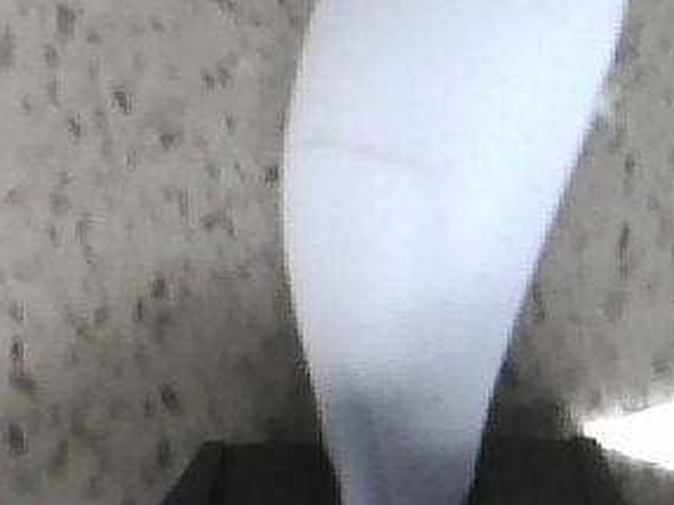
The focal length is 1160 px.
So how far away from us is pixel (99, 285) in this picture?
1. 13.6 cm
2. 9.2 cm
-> 1. 13.6 cm
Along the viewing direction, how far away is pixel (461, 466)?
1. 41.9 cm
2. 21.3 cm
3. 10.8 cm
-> 3. 10.8 cm
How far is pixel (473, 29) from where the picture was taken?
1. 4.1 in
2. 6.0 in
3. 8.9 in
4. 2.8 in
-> 1. 4.1 in
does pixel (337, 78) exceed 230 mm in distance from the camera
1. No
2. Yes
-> 1. No
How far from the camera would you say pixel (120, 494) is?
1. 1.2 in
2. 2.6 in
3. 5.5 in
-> 3. 5.5 in
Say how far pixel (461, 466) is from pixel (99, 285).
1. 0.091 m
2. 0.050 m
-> 2. 0.050 m
